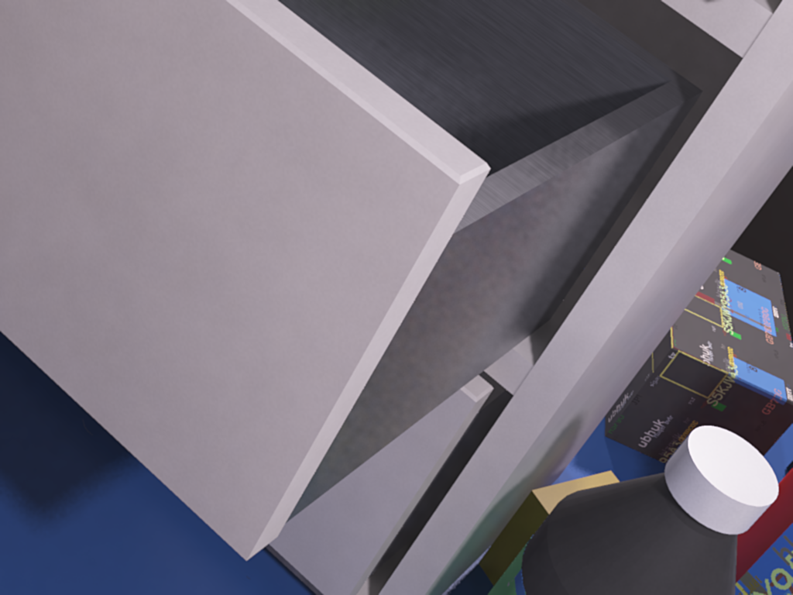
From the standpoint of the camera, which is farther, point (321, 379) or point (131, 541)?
point (131, 541)

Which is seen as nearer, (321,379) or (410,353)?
(321,379)

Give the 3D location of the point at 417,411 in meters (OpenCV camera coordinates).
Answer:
(0.006, 0.032, 0.357)

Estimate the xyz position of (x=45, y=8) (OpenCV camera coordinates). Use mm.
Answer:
(-76, -62, 277)

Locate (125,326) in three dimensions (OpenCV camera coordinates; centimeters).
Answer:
(-6.2, 0.7, 29.6)

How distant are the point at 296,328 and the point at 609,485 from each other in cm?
17.2

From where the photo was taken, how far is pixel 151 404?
0.984ft

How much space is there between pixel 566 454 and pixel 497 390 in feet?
0.375

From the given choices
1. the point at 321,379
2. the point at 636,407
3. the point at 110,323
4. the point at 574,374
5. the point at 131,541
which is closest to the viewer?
the point at 321,379

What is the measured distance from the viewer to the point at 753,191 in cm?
45.2

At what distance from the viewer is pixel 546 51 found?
394 mm

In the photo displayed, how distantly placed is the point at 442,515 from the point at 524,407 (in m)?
0.059

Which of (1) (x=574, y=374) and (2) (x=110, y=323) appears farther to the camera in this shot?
(1) (x=574, y=374)

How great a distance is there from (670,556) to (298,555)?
159mm

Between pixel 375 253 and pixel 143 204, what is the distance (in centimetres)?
6.0

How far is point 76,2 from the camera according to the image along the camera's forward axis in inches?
10.69

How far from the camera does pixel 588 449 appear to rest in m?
0.640

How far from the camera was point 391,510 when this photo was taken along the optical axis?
1.467ft

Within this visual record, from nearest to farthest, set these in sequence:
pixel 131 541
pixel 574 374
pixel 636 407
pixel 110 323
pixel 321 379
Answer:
pixel 321 379 → pixel 110 323 → pixel 574 374 → pixel 131 541 → pixel 636 407

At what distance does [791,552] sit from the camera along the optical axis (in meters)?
0.450

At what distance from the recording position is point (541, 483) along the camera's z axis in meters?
0.555

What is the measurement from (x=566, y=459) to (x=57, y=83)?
0.352 meters

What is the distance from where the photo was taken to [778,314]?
2.253ft
